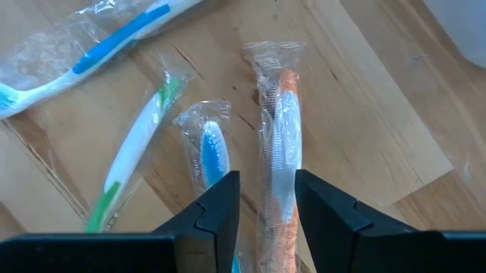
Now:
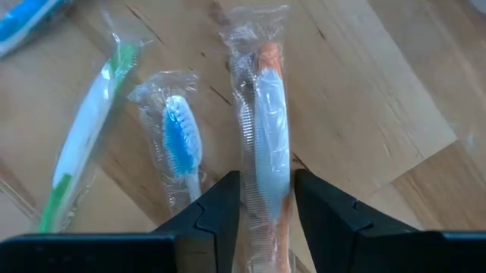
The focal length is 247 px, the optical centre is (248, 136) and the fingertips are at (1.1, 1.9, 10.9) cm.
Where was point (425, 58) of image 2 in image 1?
[424, 98]
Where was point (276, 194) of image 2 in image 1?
[287, 203]
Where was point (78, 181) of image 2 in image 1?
[124, 188]
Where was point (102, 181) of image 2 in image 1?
[144, 189]
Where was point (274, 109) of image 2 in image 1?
[290, 127]
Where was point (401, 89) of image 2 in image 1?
[402, 123]
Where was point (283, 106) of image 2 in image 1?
[298, 126]
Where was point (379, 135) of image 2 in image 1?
[382, 161]
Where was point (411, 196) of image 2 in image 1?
[412, 217]
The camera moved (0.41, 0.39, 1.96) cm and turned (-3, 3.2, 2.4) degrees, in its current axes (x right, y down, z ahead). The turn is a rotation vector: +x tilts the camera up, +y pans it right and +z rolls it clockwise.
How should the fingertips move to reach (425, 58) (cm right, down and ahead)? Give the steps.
Same point in image 1: (424, 98)
Lens distortion: small
Corrected for the turn = (424, 98) rotated by (3, -3.2, -2.4) degrees = (404, 79)
Parallax in x = 404 - 425 = -21 px
Pixels from centre = 404 - 248 = 156 px
Depth = (focal length * move right - pixels from centre * move ahead) / parallax = (247 * 0.41 - 156 * 1.96) / (-21) = (101.27 - 305.76) / (-21) = -204.49 / (-21) = 9.7 cm
Right of the camera = (x - centre x) * depth / focal length = (425 - 248) * 9.7 / 247 = 7.0 cm
Down from the camera = (y - centre y) * depth / focal length = (58 - 136) * 9.7 / 247 = -3.1 cm
Offset = (right, down, depth) - fingertips = (7.0, -3.1, 9.7) - (1.1, 1.9, 10.9) = (5.9, -5.0, -1.2) cm
Between the fingers? no
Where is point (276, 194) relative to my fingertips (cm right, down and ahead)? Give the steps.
Same point in image 1: (287, 203)
Lens distortion: small
Corrected for the turn = (287, 203) rotated by (3, -3.2, -2.4) degrees = (275, 187)
Parallax in y = 187 - 194 = -7 px, too small to triangulate
Depth by eye ≈ 10.1 cm
Right of the camera = (x - centre x) * depth / focal length = (276 - 248) * 10.1 / 247 = 1.1 cm
Down from the camera = (y - centre y) * depth / focal length = (194 - 136) * 10.1 / 247 = 2.4 cm
Offset = (right, down, depth) - fingertips = (1.1, 2.4, 10.1) - (1.1, 1.9, 10.9) = (0.0, 0.5, -0.8) cm
Between the fingers? yes
